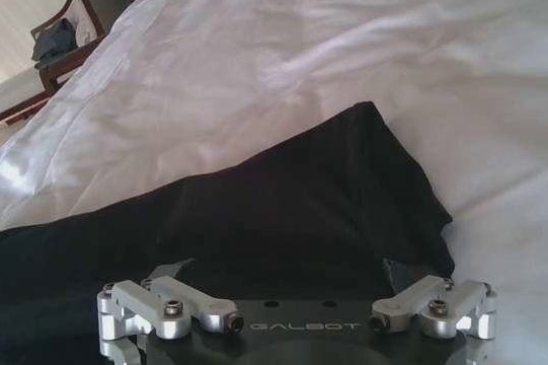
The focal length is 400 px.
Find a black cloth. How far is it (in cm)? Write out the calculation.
Position in the image: (57, 41)
Edge pixels: (33, 54), (74, 30)
Apparent size = sqrt((74 - 33)^2 + (54 - 30)^2) = 48 px
Physical size ≈ 38.8 cm
Depth = focal length * physical size / apparent size = 400 * 38.8 / 48 = 323.3 cm
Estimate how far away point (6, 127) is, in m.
3.81
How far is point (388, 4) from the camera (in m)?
0.48
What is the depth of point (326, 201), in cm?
26.2
